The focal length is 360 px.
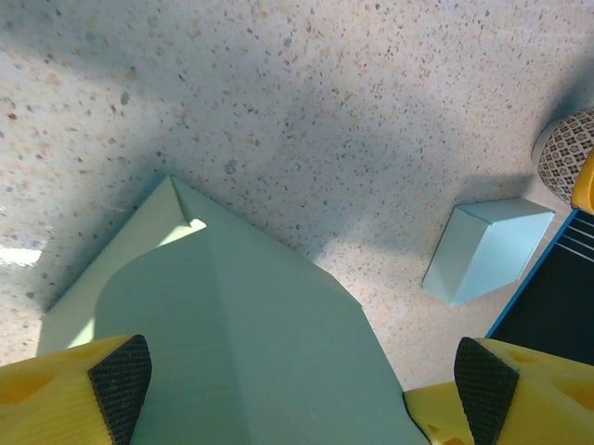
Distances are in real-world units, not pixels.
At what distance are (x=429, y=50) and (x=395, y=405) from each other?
22.3 cm

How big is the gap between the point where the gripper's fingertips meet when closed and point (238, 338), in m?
0.026

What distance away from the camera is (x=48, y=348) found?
0.158 m

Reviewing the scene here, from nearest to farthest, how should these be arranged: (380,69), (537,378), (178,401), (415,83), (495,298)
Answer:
1. (537,378)
2. (178,401)
3. (380,69)
4. (415,83)
5. (495,298)

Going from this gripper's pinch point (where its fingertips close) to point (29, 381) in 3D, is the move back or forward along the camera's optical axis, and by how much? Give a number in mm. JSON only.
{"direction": "back", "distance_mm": 24}

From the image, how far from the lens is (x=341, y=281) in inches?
12.51

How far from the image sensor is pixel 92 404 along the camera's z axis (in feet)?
0.226

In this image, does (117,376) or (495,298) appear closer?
(117,376)

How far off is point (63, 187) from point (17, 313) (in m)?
0.069

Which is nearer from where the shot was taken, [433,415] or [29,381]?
[29,381]

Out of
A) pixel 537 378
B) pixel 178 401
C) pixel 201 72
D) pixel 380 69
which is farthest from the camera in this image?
pixel 380 69

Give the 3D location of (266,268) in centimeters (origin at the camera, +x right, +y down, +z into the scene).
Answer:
(-1.4, 2.2, 17.0)

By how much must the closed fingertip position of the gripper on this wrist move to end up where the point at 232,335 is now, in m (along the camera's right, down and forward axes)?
(-0.021, 0.000, 0.017)

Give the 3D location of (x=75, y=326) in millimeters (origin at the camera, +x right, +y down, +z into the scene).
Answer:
(-93, 44, 151)

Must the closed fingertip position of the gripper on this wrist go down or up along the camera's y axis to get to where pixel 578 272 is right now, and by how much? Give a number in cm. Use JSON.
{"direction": "down", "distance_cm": 5.7}

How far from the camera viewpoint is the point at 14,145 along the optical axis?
14.2 centimetres

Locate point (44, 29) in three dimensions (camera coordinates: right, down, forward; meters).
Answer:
(-0.092, -0.070, 0.131)

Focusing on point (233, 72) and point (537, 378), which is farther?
point (233, 72)

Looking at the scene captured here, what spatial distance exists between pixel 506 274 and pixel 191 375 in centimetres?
43.4

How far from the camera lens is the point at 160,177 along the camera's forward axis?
18.1cm

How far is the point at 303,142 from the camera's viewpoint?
0.222 metres

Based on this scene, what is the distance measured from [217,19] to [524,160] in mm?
391

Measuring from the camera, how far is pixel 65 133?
149 mm

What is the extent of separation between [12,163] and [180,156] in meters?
0.068

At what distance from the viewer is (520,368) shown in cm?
7.0

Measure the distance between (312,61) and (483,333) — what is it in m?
0.641

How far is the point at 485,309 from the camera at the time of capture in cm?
60.0
